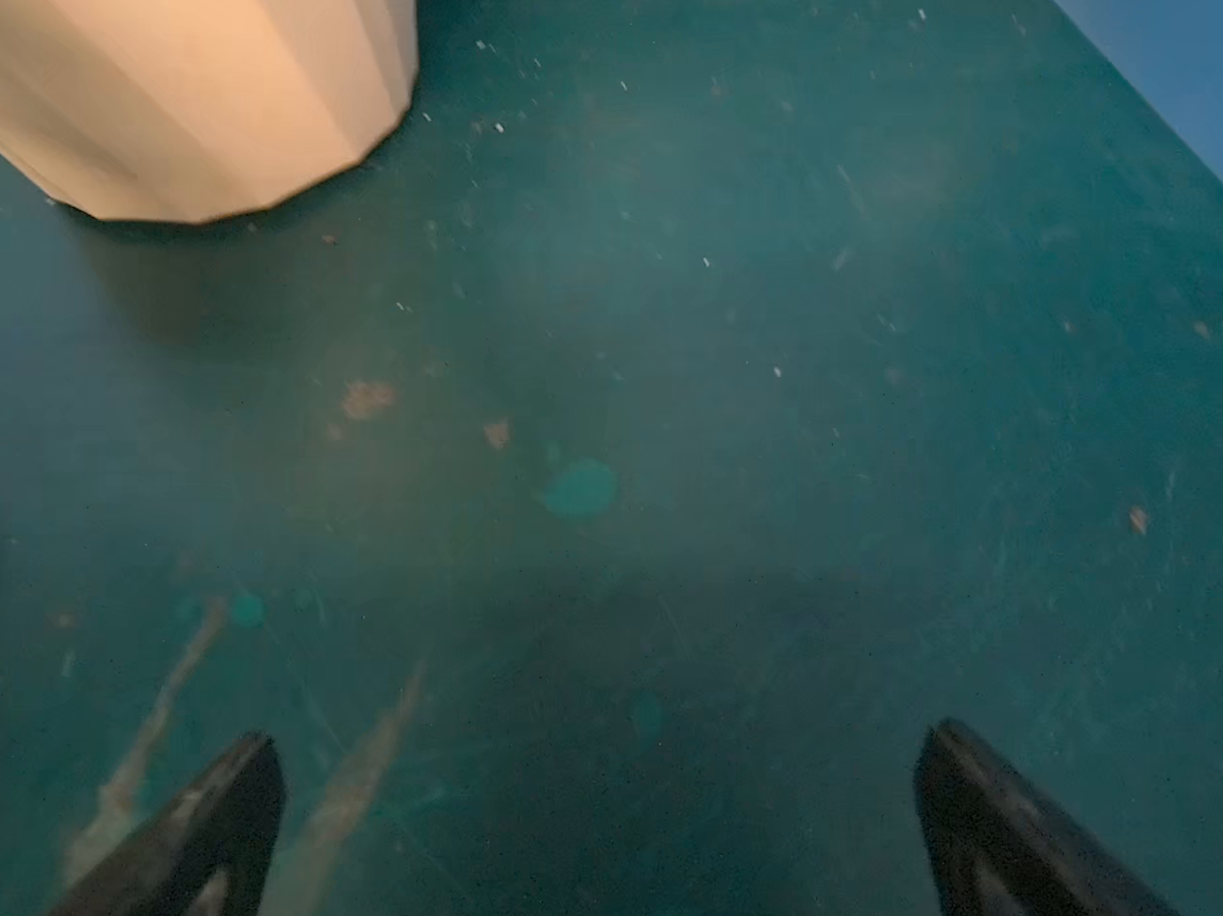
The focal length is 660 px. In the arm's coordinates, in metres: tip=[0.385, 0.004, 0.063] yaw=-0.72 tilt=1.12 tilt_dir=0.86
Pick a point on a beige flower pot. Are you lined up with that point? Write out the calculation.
Beige flower pot: pixel (148, 8)
Spot straight below the gripper: (606, 826)
Gap right in the image ~ -0.121 m
Gap up in the image ~ 0.162 m
Image right, in the arm's axes = (cos(yaw), sin(yaw)) = (cos(-0.72), sin(-0.72)) = (0.752, -0.659)
Image up, in the arm's axes = (-sin(yaw), cos(yaw)) = (0.659, 0.752)
Move = gap right * image right + gap up * image up = -0.121 * (0.752, -0.659) + 0.162 * (0.659, 0.752) = (0.016, 0.202) m
Goal = tip + move = (0.385, 0.004) + (0.016, 0.202) = (0.401, 0.206) m
Length of the move = sqrt(0.016**2 + 0.202**2) = 0.203 m
Lined up (within 0.02 m)? 0.203 >= 0.02, so no
